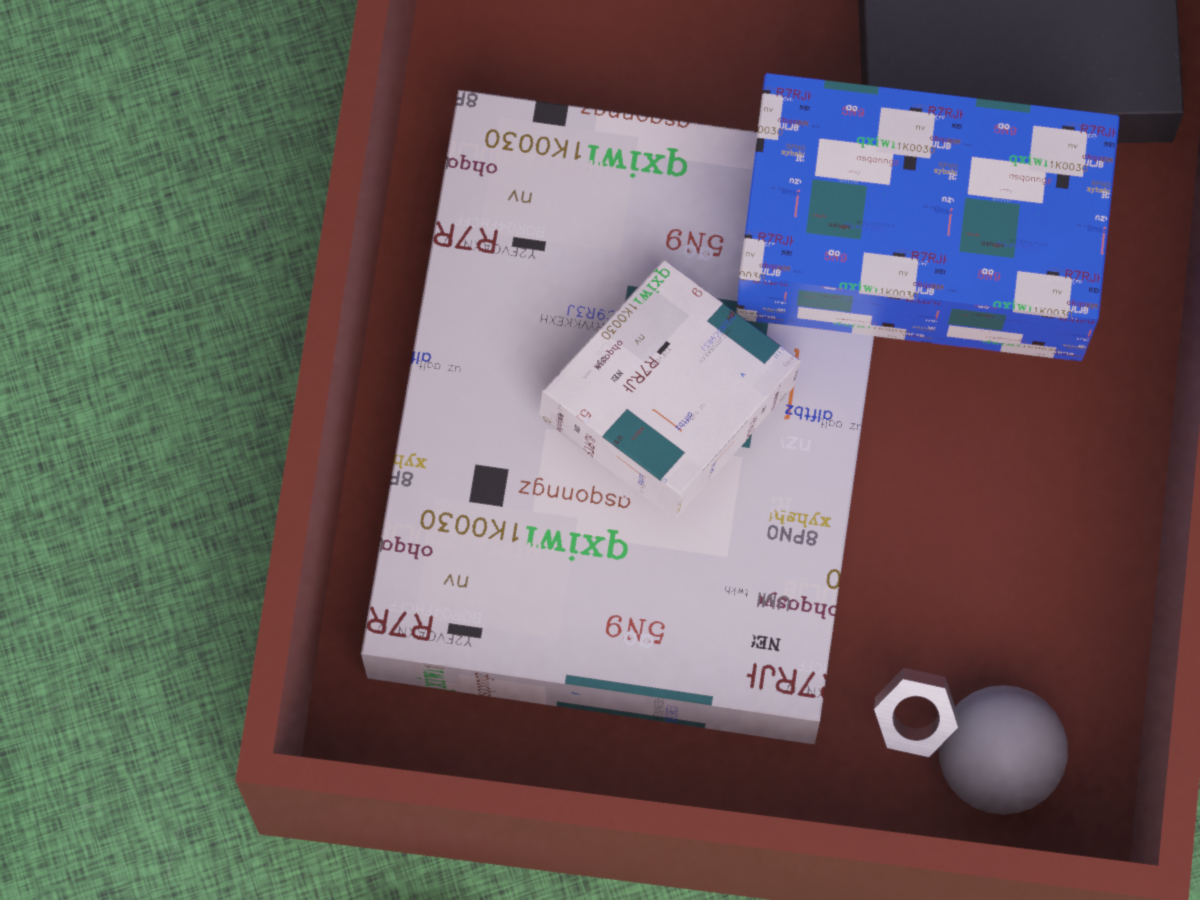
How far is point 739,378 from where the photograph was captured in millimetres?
1811

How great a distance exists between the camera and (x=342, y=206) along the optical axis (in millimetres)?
1799

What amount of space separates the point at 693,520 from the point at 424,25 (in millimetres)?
288

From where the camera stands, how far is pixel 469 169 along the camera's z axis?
1.88m

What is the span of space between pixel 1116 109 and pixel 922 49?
0.305ft

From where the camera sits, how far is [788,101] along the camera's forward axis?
5.937 feet

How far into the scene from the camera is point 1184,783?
172.7 cm

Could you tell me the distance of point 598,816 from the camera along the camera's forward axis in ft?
5.66

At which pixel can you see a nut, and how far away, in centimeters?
[916,736], 180.4 centimeters

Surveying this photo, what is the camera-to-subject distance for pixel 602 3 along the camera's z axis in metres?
1.95

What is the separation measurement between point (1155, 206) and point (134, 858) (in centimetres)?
55.7

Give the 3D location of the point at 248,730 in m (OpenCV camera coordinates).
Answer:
(-0.148, 0.118, 1.735)

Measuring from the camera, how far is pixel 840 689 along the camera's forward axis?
1858 mm

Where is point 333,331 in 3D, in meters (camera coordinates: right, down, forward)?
(-0.115, -0.051, 1.783)

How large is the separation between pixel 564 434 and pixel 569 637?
0.294 ft
